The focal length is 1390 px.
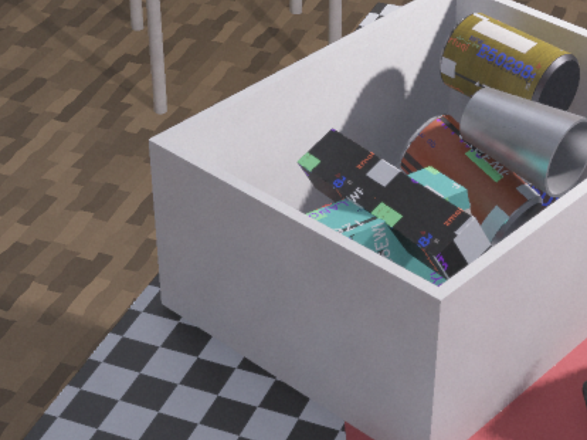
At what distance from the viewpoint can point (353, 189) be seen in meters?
1.122

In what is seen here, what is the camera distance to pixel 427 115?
1.399 metres

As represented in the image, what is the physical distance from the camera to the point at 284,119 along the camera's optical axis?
1.225m

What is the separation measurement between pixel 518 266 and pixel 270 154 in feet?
0.969

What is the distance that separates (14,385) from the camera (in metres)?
2.273

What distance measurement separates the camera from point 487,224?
1.204 metres

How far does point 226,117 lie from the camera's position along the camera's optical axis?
1164 mm

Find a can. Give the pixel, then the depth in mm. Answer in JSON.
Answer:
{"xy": [475, 172], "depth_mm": 1211}

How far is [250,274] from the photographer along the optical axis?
3.616 ft

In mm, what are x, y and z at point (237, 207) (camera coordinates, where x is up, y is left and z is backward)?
(9, 43, -1074)

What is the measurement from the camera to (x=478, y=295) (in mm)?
992

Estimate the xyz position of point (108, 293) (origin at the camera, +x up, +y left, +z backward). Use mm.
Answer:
(-129, 328, -2466)
